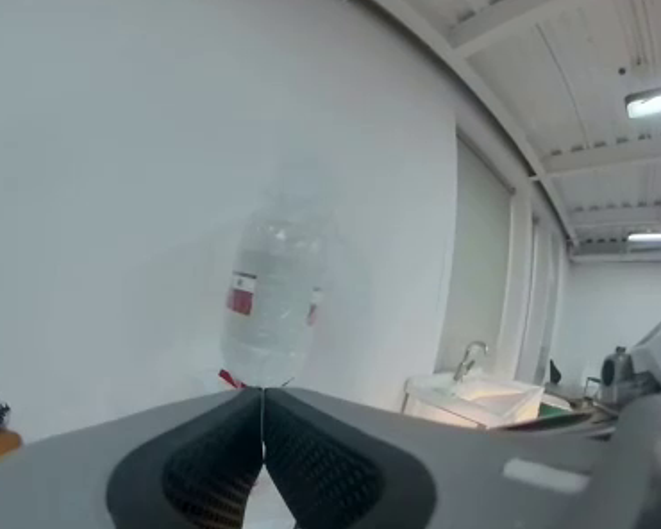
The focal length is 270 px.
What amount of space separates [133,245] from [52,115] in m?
0.477

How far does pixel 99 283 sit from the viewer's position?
0.556 metres

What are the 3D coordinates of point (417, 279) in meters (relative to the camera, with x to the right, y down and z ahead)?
(0.441, 0.077, 1.393)

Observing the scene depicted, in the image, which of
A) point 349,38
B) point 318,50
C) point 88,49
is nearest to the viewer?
point 88,49

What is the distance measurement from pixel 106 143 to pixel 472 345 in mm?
2037

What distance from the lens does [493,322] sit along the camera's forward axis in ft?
8.358

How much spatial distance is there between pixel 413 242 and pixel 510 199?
2352 mm

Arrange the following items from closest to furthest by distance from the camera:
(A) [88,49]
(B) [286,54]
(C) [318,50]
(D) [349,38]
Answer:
(A) [88,49] < (B) [286,54] < (C) [318,50] < (D) [349,38]

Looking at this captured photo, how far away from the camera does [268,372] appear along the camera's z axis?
2.095 ft

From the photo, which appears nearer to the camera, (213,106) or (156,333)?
(156,333)

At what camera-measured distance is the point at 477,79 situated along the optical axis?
1.695 m

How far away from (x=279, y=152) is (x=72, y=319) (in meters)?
0.850

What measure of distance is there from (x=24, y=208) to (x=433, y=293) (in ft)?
5.808

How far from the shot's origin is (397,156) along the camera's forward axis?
1.308 metres

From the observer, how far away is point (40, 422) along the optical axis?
42.4 cm

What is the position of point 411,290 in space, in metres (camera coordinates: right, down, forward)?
(0.405, 0.128, 1.363)

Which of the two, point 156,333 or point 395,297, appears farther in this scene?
point 395,297

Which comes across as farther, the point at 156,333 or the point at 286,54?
the point at 286,54

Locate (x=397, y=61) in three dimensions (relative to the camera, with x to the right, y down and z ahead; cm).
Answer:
(44.4, -115.9, 137.6)

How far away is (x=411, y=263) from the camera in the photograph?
4.456 ft

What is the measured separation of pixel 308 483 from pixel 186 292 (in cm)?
75.0

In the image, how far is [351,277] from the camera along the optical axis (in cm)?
109.6

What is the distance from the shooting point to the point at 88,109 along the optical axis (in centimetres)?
50.8
